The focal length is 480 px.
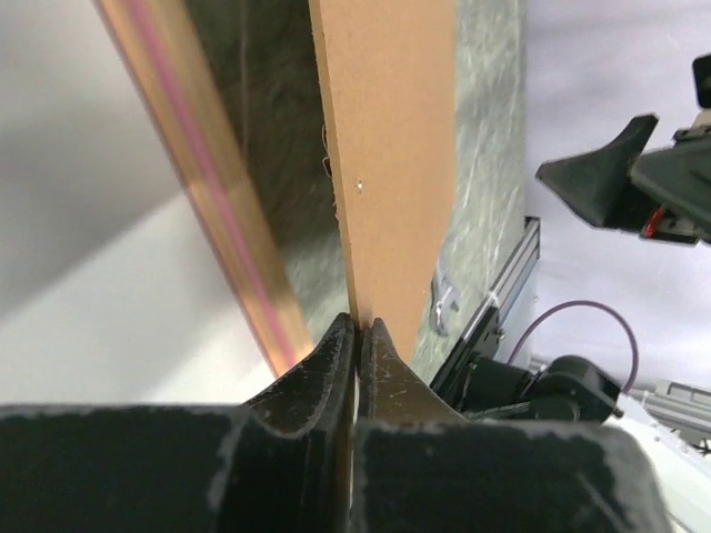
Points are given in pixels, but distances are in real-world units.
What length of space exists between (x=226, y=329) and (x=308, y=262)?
0.209 feet

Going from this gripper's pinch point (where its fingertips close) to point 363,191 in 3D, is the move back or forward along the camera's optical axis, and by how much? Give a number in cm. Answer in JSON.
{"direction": "back", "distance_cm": 1.8}

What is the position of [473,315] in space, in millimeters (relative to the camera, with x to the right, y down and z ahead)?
(134, 56, 534)

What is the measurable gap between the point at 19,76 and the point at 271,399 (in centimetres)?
13.2

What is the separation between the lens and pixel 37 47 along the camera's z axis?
0.489ft

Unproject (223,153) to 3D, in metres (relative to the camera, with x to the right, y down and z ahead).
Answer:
(-0.056, -0.048, 0.208)

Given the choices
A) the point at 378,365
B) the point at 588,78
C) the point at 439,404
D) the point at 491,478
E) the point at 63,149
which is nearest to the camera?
the point at 491,478

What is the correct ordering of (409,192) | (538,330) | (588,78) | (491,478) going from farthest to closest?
(538,330) > (588,78) > (409,192) > (491,478)

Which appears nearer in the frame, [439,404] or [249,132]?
[439,404]

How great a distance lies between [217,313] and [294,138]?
0.096 meters

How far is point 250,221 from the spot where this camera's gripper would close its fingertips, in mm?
101

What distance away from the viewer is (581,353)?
781mm

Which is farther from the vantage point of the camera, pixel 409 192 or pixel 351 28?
pixel 409 192

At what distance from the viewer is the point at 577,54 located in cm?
53.7

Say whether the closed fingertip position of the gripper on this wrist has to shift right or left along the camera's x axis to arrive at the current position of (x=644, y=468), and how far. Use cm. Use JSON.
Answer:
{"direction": "right", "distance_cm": 1.7}

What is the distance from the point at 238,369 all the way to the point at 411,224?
116 mm

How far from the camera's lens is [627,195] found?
0.368 metres

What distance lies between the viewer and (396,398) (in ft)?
0.273

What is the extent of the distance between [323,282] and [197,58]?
14.2cm

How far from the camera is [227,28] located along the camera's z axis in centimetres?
20.2

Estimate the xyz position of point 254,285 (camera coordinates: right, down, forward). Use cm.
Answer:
(-4.9, 0.9, 23.7)

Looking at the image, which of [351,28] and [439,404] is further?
[351,28]

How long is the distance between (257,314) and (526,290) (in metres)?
0.537

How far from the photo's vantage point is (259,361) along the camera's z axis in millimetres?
256

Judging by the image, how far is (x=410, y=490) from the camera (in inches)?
1.20

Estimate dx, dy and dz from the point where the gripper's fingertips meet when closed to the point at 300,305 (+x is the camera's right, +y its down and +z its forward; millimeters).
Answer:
(-34, 4, 126)

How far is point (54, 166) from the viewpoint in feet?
0.522
